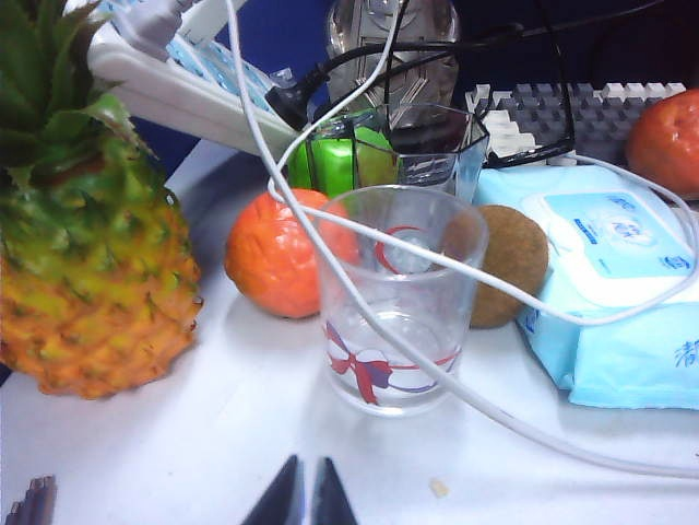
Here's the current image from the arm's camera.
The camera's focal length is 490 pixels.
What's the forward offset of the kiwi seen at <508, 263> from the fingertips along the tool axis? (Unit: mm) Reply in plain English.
The axial distance from the jaws to the kiwi seen at <508, 263> is 165 mm.

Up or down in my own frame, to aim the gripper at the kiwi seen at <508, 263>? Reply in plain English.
In the end effector's frame, the vertical direction toward the kiwi seen at <508, 263> is down.

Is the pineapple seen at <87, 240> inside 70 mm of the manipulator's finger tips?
Nope

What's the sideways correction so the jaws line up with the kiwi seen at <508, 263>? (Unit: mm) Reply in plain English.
Centering the tool tip on the kiwi seen at <508, 263> calls for a sideways translation of 87 mm to the right.

